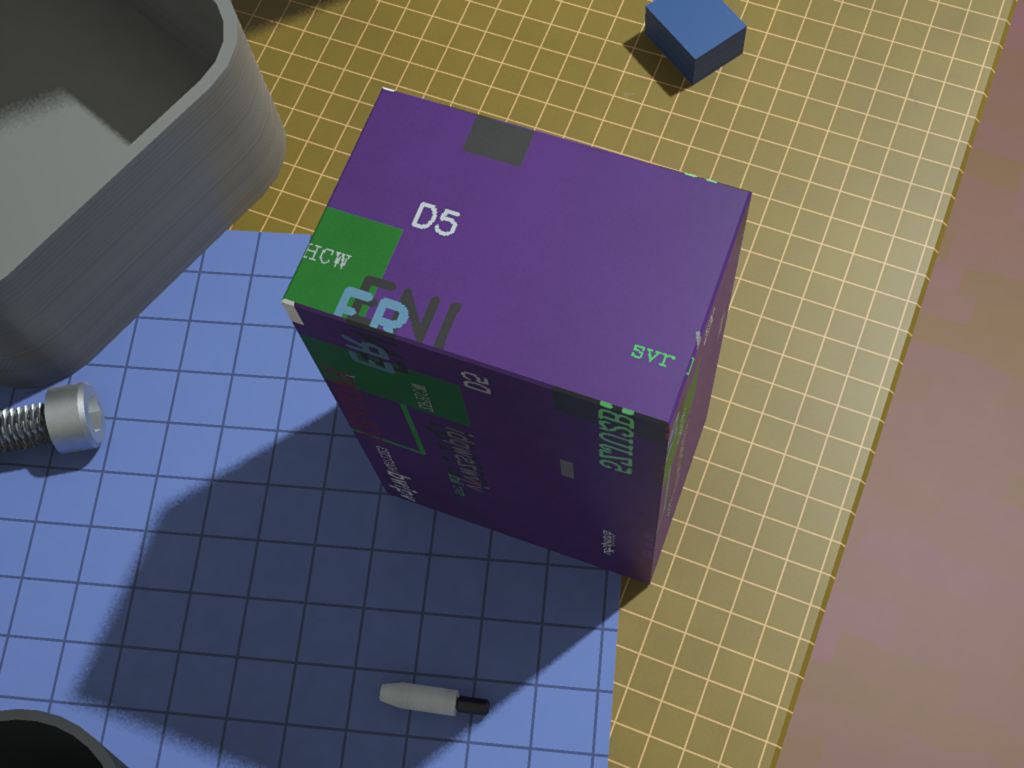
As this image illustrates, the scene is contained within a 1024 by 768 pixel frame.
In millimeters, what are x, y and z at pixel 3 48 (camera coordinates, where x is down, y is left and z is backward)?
(-142, 216, -549)

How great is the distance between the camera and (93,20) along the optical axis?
0.55m

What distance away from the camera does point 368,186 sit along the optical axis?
1.067ft

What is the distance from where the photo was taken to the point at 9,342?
457 millimetres

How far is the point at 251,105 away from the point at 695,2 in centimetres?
18.0

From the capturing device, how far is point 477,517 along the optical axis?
0.45 m

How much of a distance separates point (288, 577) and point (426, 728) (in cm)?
7.3

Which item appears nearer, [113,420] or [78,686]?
[78,686]

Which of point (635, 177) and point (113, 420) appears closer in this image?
point (635, 177)

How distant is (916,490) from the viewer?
1.18m

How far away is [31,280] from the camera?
43.8cm

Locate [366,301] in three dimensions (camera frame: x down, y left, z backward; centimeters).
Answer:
(-2.0, 3.5, -31.4)

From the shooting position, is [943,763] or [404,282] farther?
[943,763]

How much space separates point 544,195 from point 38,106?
0.31 metres

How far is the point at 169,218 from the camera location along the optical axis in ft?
1.57

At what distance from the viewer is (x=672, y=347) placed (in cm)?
30.3

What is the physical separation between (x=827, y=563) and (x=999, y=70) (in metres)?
1.04
